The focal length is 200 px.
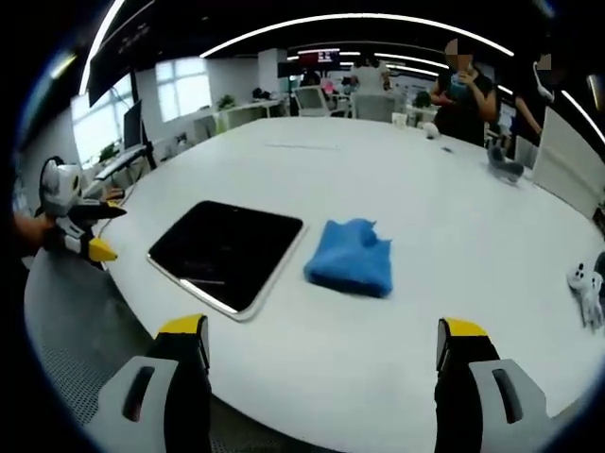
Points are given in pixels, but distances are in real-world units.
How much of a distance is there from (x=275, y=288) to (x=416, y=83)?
375.4 cm

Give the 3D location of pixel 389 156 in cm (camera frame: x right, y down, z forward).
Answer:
(21.0, -20.4, 49.7)

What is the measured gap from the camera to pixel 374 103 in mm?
1666

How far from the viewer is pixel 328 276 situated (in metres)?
0.197

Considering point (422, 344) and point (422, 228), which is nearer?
point (422, 344)

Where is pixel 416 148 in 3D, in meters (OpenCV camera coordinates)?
(0.349, -0.277, 0.574)

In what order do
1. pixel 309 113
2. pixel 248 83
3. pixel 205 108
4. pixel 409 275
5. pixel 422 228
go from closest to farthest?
pixel 409 275, pixel 422 228, pixel 309 113, pixel 205 108, pixel 248 83

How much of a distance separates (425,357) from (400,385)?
3.6 cm

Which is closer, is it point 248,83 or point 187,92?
point 187,92

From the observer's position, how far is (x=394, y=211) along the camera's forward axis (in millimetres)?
297

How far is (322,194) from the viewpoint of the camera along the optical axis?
340 millimetres

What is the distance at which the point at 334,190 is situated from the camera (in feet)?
1.153

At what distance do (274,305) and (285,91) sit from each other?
4034 millimetres

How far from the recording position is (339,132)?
712 millimetres

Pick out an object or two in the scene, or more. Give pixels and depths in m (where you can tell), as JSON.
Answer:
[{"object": "white table", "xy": [454, 245], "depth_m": 0.234}, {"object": "blue cleaning cloth", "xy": [352, 257], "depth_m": 0.201}, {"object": "mirror", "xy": [227, 252]}]

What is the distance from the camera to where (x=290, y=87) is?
2857 millimetres

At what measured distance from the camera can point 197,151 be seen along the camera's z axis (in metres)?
0.690

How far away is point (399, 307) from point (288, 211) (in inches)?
8.16
